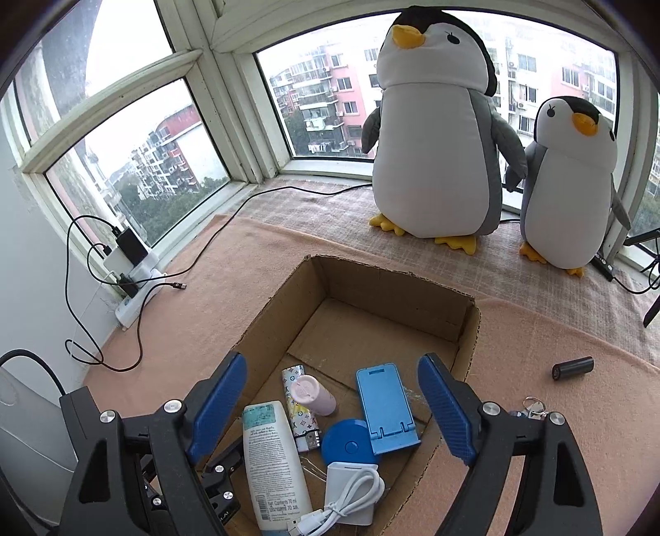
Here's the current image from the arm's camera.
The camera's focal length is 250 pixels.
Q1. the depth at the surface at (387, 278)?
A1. About 0.216 m

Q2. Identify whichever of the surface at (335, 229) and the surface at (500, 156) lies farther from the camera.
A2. The surface at (335, 229)

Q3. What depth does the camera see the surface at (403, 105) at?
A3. About 0.213 m

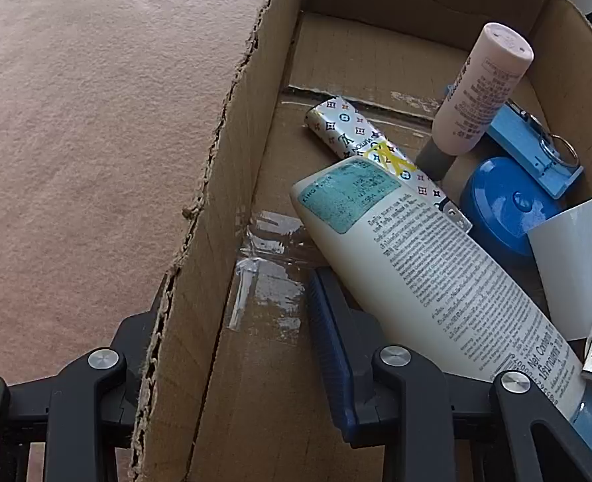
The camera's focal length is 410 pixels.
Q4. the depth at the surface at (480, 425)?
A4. About 0.073 m

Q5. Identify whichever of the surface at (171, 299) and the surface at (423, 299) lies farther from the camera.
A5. The surface at (423, 299)

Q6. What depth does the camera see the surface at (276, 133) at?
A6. About 0.167 m

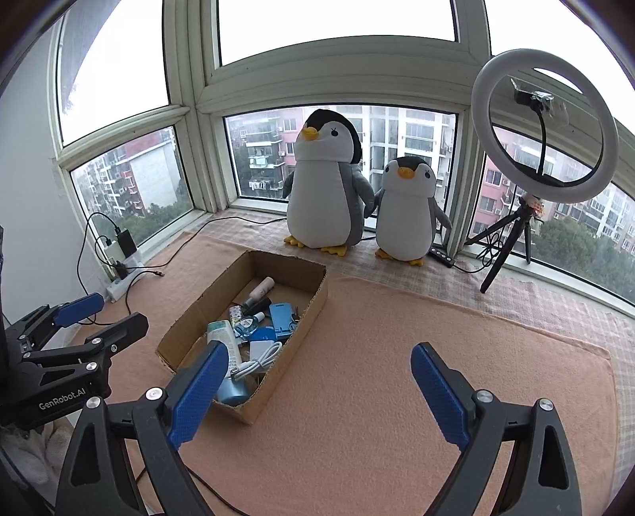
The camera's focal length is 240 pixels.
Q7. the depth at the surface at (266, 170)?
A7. About 0.675 m

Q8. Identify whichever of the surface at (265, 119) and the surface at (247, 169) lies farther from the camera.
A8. The surface at (247, 169)

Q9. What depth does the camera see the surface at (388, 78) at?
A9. About 0.325 m

